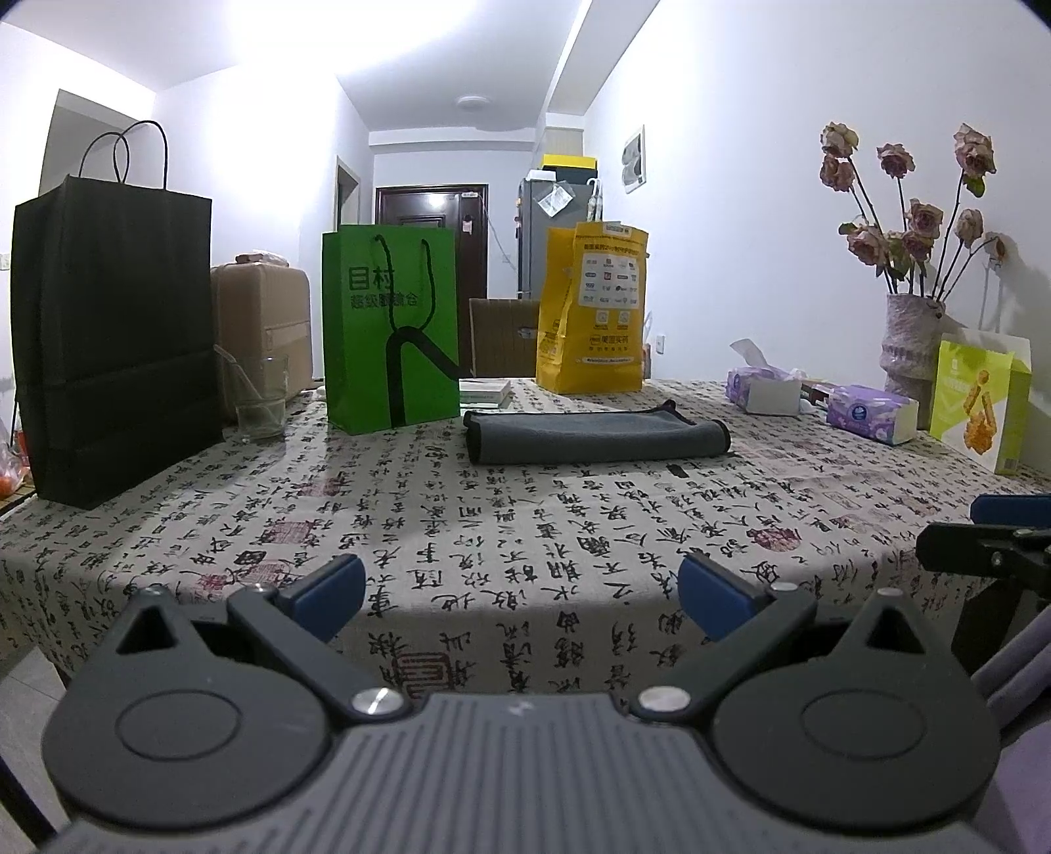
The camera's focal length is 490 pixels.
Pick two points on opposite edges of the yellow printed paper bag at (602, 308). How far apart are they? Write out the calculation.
Real size ~ 19.1 cm
Opposite edges: (540, 306), (643, 310)
Size in the image = sqrt((643 - 540)**2 + (310 - 306)**2) = 103 px
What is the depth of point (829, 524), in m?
0.355
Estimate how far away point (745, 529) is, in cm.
35.6
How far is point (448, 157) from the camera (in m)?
4.530
